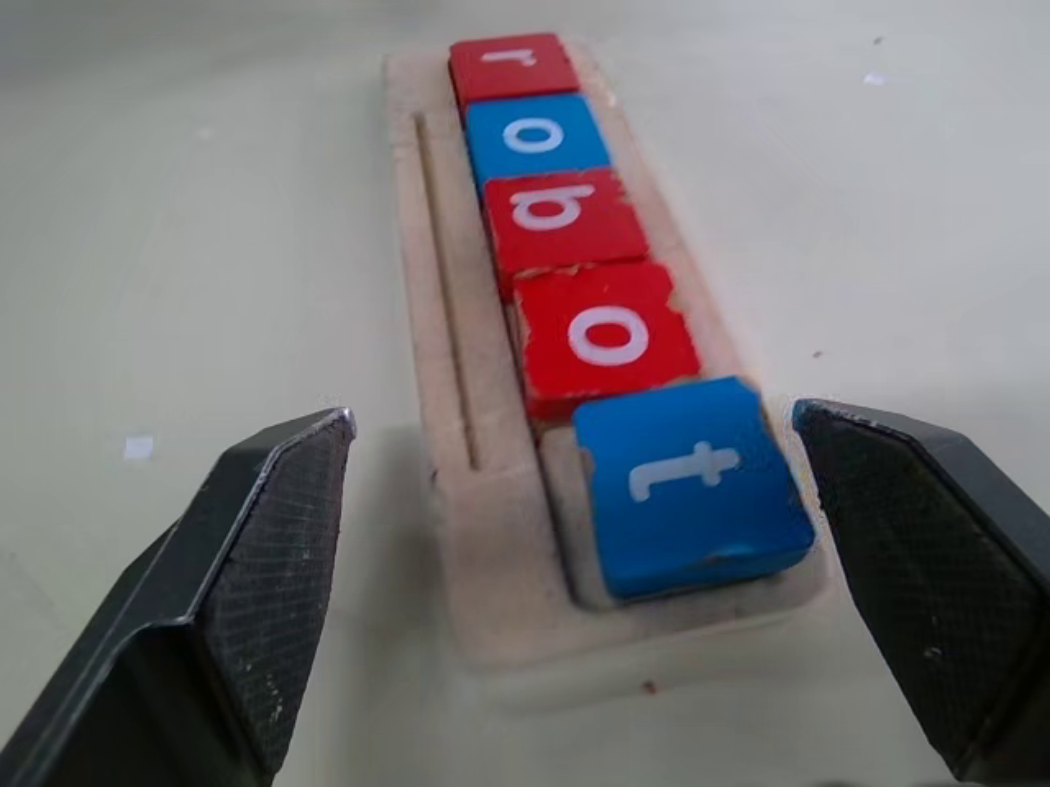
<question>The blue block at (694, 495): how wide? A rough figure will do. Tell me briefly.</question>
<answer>Somewhere near 3 centimeters.</answer>
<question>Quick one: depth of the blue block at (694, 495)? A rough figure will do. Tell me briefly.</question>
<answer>It's about 9 centimeters away.</answer>
